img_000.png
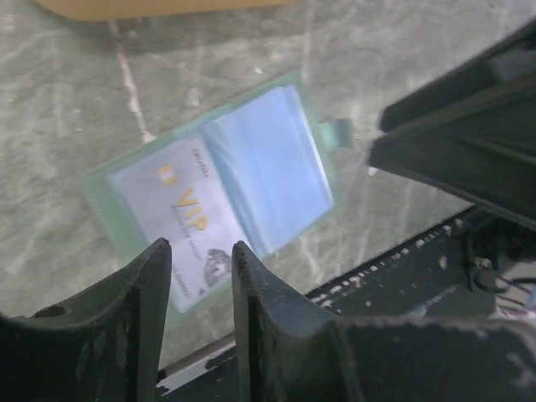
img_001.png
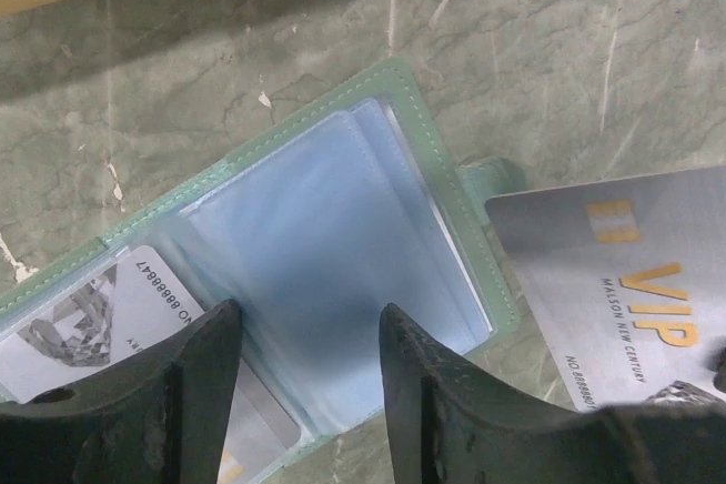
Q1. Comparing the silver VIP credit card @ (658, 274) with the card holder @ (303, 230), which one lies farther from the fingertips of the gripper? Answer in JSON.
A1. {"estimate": "silver VIP credit card"}

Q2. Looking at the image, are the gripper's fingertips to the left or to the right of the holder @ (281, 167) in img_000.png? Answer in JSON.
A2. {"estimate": "left"}

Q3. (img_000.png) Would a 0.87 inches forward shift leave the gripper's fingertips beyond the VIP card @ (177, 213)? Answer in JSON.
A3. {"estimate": false}

